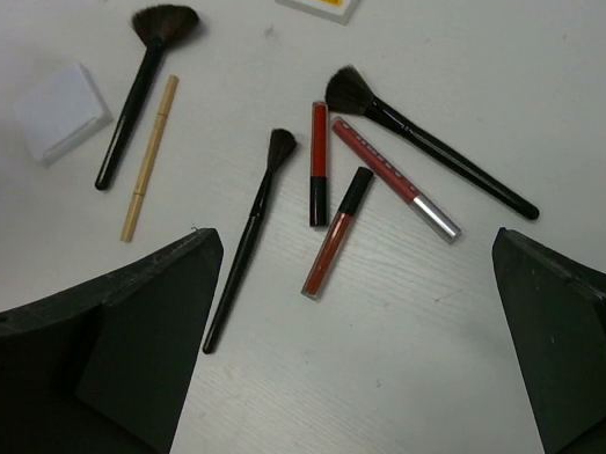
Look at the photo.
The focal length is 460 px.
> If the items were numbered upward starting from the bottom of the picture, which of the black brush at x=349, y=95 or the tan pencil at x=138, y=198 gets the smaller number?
the tan pencil
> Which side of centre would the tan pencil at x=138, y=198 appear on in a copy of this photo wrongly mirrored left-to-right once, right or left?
right
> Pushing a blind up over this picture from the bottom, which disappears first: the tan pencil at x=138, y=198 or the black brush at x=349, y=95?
the tan pencil
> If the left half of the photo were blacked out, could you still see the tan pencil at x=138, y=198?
no
